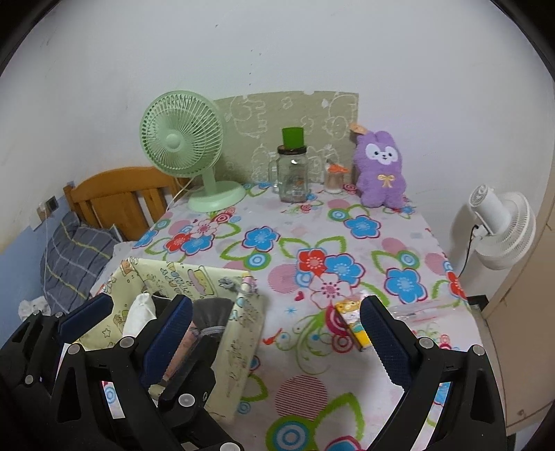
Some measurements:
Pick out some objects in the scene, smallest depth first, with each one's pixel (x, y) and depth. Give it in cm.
white cloth: [142, 310], 21.8 cm
yellow packet: [348, 308], 25.5 cm
green desk fan: [181, 132], 38.1 cm
purple plush toy: [377, 159], 47.0 cm
small glass jar: [288, 173], 49.6 cm
small glass jar: [334, 173], 52.6 cm
wooden headboard: [105, 199], 78.1 cm

